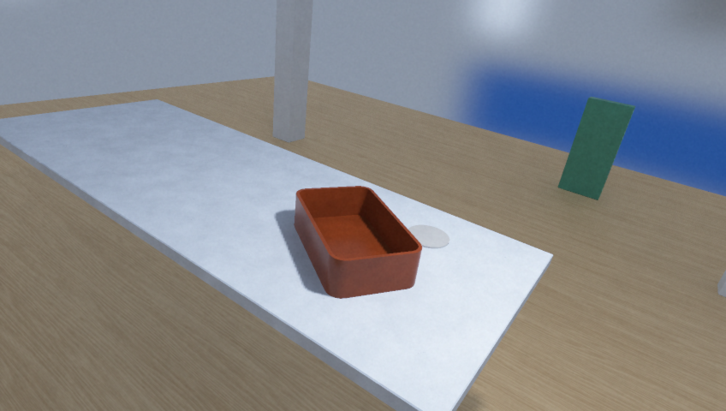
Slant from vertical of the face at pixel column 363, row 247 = 90 deg
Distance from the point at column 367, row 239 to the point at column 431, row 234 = 0.160 m
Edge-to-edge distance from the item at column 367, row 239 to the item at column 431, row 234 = 0.059 m
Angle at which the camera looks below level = 26 deg
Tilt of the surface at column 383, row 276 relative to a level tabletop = 90 deg
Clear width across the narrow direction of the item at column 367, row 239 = 0.167 m
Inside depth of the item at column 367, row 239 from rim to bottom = 0.073 m
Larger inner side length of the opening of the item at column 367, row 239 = 0.277 m
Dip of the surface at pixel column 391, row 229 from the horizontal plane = 90 deg
